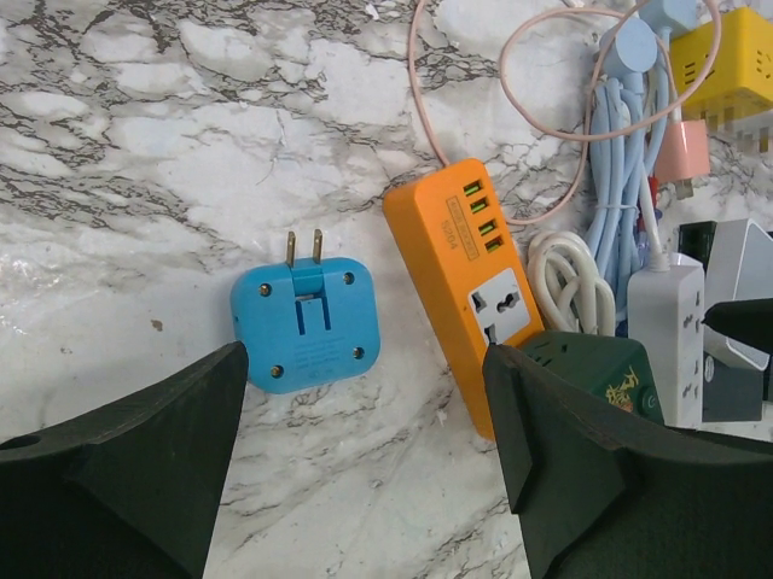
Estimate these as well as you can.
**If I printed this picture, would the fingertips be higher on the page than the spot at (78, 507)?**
Yes.

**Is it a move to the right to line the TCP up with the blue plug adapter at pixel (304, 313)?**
no

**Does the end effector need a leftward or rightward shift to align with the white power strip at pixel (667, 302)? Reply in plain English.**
In the photo, the white power strip at pixel (667, 302) is found to the right of the gripper.

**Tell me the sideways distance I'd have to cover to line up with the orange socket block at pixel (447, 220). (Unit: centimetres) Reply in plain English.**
The left-right offset of the orange socket block at pixel (447, 220) with respect to the end effector is 3.5 cm right.

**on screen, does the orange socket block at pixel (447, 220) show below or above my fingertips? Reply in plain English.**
The orange socket block at pixel (447, 220) appears above the fingertips in the photo.

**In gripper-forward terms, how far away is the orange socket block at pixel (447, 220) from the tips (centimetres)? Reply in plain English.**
Counting only the direction the gripper points, the orange socket block at pixel (447, 220) is ahead of the jaw tips by 9.6 cm.

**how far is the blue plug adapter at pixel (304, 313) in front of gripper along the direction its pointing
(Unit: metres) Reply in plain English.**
Depth-wise, along the approach, the blue plug adapter at pixel (304, 313) lies in front of the fingers by 0.049 m.

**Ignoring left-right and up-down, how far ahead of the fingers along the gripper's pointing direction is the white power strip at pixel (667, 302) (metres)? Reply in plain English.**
Ignoring sideways offset, the white power strip at pixel (667, 302) is ahead of the fingertips along the approach axis by 0.102 m.

